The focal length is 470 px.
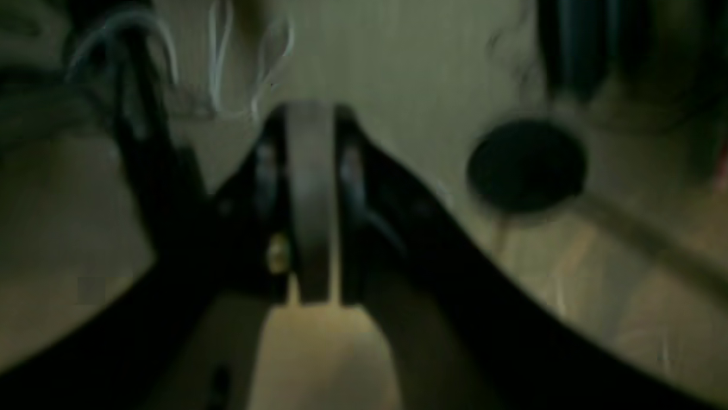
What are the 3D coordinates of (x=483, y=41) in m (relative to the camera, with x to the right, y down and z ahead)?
(0.081, -0.113, 0.324)

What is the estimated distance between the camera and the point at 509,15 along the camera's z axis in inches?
12.52

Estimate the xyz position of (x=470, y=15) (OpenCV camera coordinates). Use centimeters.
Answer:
(7.1, -12.8, 31.6)

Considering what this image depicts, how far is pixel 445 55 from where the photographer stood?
1.068ft

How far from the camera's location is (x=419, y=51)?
32.2 centimetres

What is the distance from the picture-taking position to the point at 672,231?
39.0 cm

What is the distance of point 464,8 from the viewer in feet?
1.028

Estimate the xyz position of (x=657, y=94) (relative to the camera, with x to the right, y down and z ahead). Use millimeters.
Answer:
(201, -77, 337)

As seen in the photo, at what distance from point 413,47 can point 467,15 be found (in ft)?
0.132

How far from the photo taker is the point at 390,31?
314 millimetres

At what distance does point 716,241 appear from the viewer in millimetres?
395

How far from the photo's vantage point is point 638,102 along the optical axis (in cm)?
34.0

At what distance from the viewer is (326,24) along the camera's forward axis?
307mm
